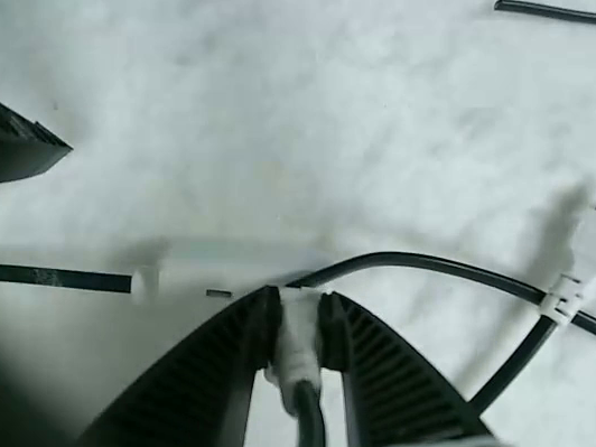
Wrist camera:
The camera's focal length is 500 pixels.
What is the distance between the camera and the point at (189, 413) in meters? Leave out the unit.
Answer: 0.09
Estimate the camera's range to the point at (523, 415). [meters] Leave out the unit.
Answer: 0.16
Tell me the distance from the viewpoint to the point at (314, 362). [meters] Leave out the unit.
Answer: 0.12
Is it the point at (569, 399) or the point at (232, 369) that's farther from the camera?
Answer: point at (569, 399)
